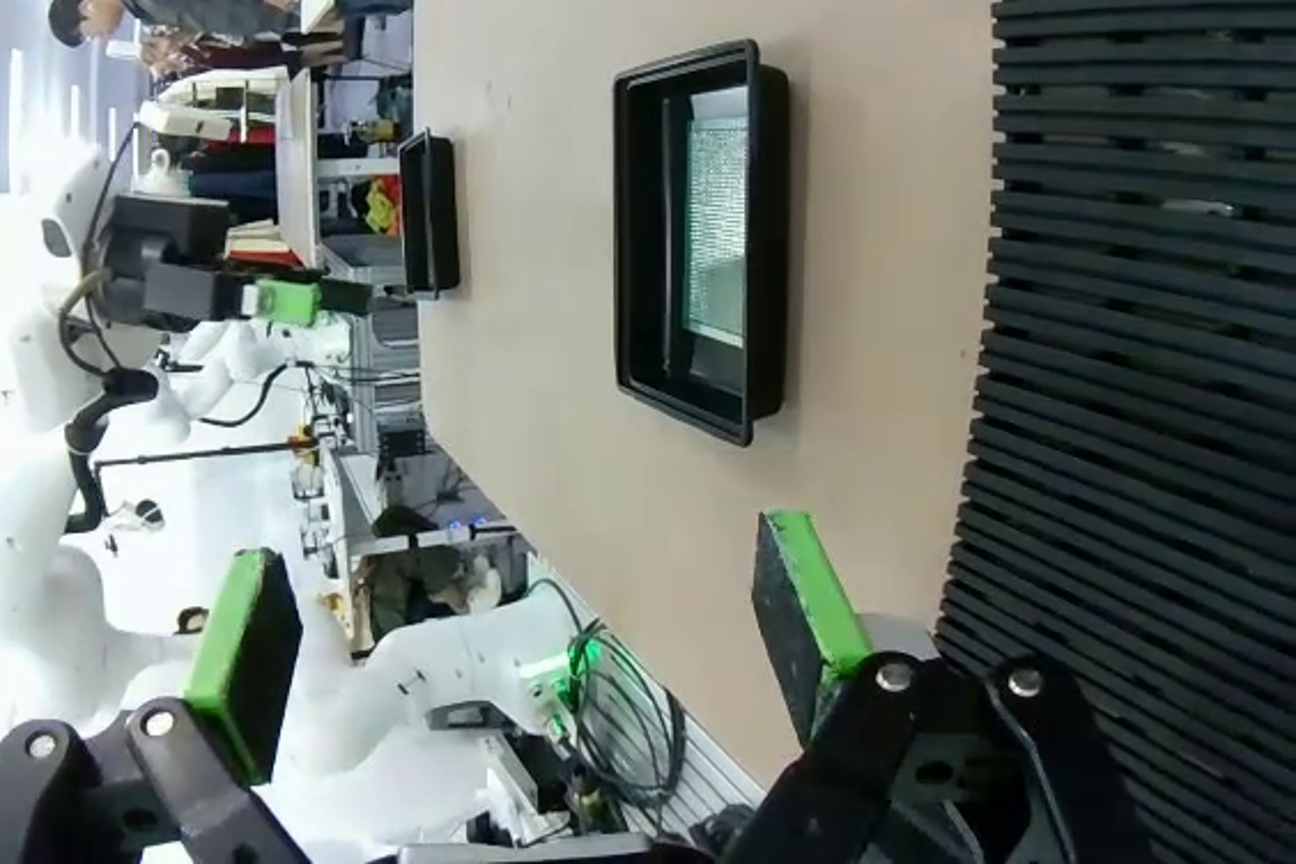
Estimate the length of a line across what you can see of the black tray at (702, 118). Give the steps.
Physical span ≈ 19.2 cm
Edge pixels: (702, 51), (702, 428)
Apparent span = 428 - 51 = 377 px
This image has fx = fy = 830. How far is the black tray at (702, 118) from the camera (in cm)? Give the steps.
Distance = focal length * physical span / apparent span = 830 * 19.2 / 377 = 42.3 cm
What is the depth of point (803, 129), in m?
0.373
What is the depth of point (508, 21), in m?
0.712
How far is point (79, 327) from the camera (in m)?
0.510
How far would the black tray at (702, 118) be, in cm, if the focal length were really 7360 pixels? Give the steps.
Distance = focal length * physical span / apparent span = 7360 * 19.2 / 377 = 374.8 cm
